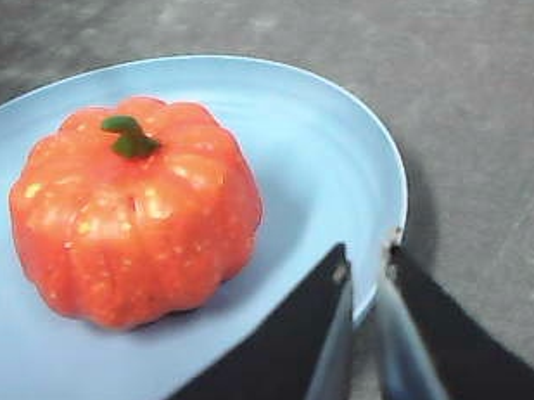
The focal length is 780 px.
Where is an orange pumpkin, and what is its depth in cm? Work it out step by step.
Pixel: (135, 205)
Opposite edges: (15, 246), (251, 172)
Size in the image = sqrt((251 - 15)^2 + (246 - 172)^2) = 247 px
Actual size ≈ 7.6 cm
Distance from the camera = focal length * actual size / size in the image = 780 * 7.6 / 247 = 24.0 cm
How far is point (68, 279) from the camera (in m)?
0.238
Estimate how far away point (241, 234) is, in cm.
26.1
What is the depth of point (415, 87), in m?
0.368
